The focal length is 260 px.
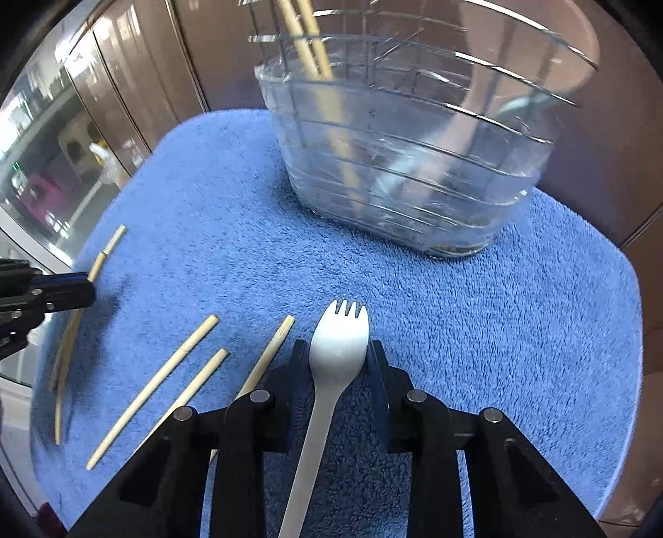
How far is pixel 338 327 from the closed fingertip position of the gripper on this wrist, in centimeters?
1.4

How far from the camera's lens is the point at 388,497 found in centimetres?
10.1

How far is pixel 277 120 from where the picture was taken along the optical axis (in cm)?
10.3

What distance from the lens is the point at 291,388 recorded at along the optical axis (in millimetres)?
85

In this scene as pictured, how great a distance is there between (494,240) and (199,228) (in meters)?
0.223

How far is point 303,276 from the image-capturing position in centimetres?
15.5

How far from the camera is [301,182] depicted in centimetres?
13.6

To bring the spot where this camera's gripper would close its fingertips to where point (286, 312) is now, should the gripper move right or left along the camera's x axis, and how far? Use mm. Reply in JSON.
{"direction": "left", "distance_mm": 31}

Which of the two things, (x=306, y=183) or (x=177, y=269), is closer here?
(x=306, y=183)

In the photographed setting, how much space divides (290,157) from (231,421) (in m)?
0.122

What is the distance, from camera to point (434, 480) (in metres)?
0.043

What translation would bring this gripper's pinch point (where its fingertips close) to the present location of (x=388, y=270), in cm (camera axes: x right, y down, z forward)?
(3.0, -4.4, 2.5)

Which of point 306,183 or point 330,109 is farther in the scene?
point 306,183

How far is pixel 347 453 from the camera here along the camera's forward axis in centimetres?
11.4

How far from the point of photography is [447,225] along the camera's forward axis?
4.55 inches

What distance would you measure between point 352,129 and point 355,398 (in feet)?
0.428

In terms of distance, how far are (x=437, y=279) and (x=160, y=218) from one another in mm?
231

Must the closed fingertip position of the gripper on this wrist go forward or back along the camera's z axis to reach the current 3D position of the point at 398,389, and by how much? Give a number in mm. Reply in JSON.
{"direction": "back", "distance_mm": 46}

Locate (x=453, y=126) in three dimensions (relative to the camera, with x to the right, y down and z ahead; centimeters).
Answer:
(4.3, -5.8, 7.4)

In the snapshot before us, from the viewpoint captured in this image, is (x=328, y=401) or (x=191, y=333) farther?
(x=191, y=333)

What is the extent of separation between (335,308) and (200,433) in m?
0.097

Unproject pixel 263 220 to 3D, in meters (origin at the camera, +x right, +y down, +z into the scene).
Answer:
(-0.053, -0.044, 0.174)

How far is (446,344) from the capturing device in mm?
134

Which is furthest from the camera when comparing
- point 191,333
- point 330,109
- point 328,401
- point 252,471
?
point 191,333

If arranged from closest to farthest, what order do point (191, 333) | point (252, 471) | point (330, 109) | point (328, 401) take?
1. point (252, 471)
2. point (330, 109)
3. point (328, 401)
4. point (191, 333)

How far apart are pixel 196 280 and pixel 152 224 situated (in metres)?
0.092

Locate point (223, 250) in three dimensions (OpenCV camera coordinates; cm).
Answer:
(-8.1, -2.3, 16.6)
